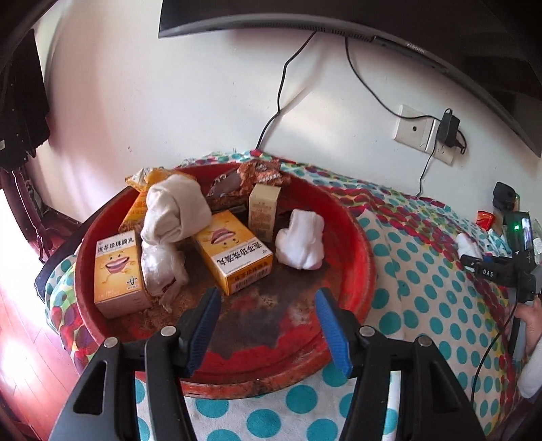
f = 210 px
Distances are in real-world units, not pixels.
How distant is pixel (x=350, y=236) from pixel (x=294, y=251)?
3.4 inches
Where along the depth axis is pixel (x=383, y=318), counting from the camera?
6.7 inches
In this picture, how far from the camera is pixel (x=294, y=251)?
7.7 inches
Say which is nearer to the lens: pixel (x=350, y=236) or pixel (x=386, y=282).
pixel (x=386, y=282)
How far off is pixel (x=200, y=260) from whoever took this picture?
8.5 inches
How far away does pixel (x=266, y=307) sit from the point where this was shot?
7.2 inches
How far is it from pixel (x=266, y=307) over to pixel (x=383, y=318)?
4.6 inches
